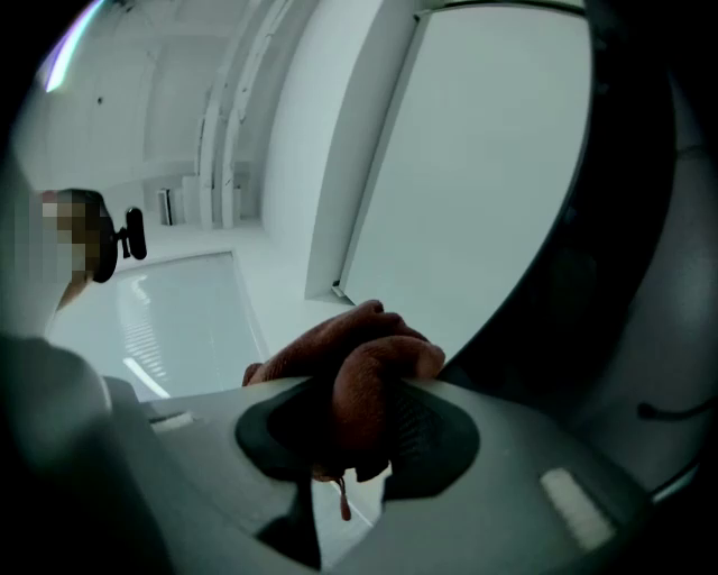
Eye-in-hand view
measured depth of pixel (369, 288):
0.662 metres
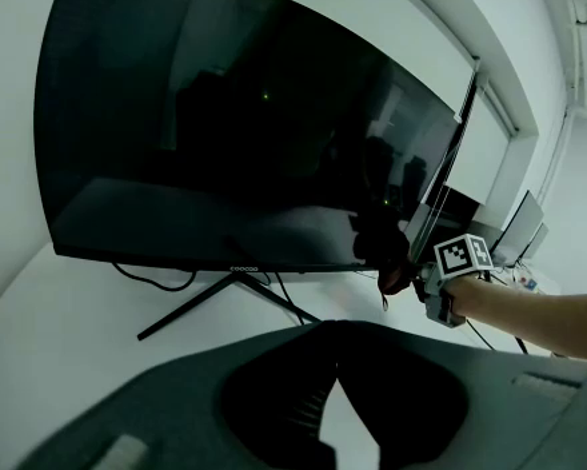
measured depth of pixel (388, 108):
0.231 metres
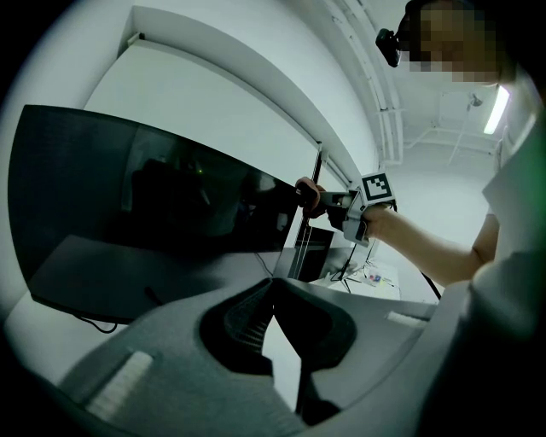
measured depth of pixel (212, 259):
0.217 metres
